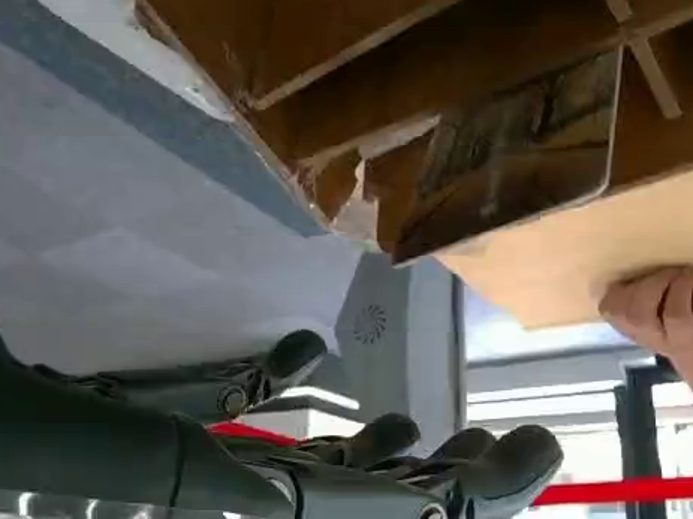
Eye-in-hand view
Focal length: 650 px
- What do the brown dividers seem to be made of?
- They seem to be made of wood or a wood-like board.
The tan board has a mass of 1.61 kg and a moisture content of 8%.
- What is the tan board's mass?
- The tan board's mass is 1.61 kg.
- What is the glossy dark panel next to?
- The glossy dark panel is next to the brown dividers.
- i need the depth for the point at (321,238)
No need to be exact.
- about 2.2 m
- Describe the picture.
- A black robotic hand reaches in near a brown divided structure with a shiny dark panel, while a person's hand holds a tan board and a bright window shows behind.
